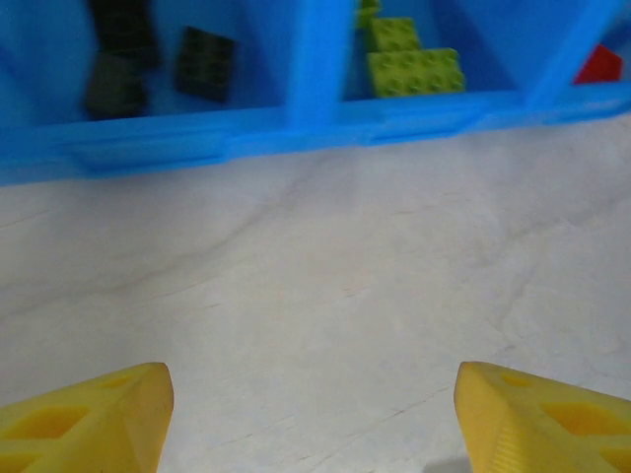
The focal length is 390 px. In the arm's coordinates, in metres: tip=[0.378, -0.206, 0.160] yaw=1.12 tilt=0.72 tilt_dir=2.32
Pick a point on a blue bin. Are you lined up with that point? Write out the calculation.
Blue bin: pixel (296, 128)
Where the gripper would land, going straight down: (239, 346)
Error right in the picture ≈ 0.017 m
Error up in the picture ≈ 0.107 m
Picture right, in the arm's axes = (cos(yaw), sin(yaw)) = (cos(1.12), sin(1.12)) = (0.436, 0.900)
Picture up, in the arm's axes = (-sin(yaw), cos(yaw)) = (-0.900, 0.436)
Move = error right * picture right + error up * picture up = 0.017 * (0.436, 0.900) + 0.107 * (-0.900, 0.436) = (-0.089, 0.062) m
New position = tip + move = (0.378, -0.206) + (-0.089, 0.062) = (0.289, -0.144) m
Distance to move = sqrt((-0.089)^2 + 0.062^2) = 0.108 m
Lined up (within 0.02 m)? 0.108 >= 0.02, so no
